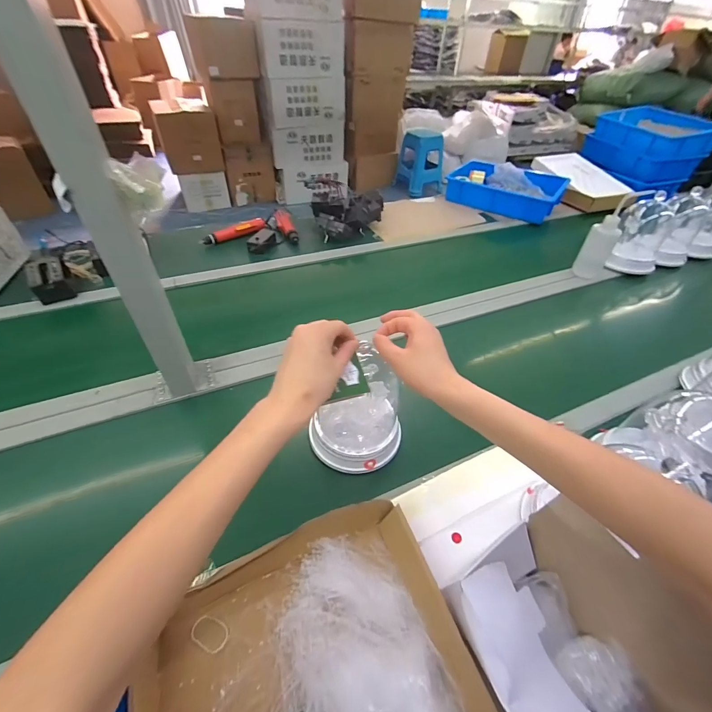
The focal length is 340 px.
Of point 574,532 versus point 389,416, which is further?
point 389,416

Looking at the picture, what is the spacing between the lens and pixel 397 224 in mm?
1215

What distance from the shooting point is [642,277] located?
3.451 feet

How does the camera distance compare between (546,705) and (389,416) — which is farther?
(389,416)

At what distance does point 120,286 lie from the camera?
0.453 meters

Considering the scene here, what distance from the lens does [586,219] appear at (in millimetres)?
1314

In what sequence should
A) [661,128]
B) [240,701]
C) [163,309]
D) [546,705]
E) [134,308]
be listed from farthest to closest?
[661,128]
[163,309]
[134,308]
[240,701]
[546,705]

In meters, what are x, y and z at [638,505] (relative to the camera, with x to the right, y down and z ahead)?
(0.218, 0.115, 0.263)

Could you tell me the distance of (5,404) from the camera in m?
1.026

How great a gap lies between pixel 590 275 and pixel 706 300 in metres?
0.796

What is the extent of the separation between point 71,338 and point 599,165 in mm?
2272

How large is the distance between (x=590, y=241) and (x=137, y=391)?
46.35 inches

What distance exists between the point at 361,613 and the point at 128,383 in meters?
0.556

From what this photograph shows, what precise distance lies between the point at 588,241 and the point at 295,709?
1154 mm

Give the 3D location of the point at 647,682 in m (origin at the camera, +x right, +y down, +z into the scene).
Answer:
(0.279, 0.313, 0.332)

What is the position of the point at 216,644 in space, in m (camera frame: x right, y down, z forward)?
(-0.152, 0.314, 0.377)

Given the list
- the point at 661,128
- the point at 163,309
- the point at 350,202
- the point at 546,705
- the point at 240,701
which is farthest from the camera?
the point at 661,128

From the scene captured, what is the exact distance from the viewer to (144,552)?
0.235 metres

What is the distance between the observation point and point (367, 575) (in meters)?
0.421

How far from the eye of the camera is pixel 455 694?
344 mm

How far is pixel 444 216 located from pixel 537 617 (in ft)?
3.955

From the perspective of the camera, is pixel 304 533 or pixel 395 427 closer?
pixel 304 533

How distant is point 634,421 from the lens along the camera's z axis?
1.713ft
